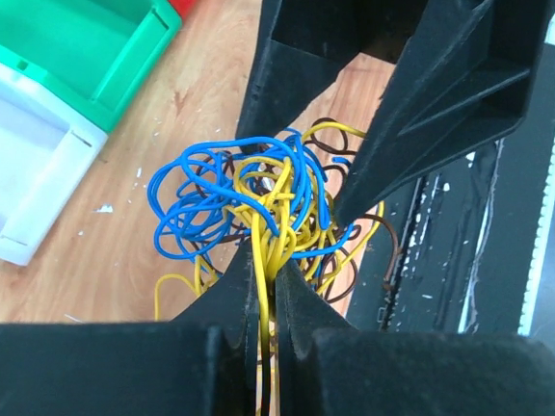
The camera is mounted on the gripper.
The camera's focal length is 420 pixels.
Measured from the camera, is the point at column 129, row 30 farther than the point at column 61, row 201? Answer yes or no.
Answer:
yes
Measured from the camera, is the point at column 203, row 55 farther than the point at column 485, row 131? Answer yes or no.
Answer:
yes
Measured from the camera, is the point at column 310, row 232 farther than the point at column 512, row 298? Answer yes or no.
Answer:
no
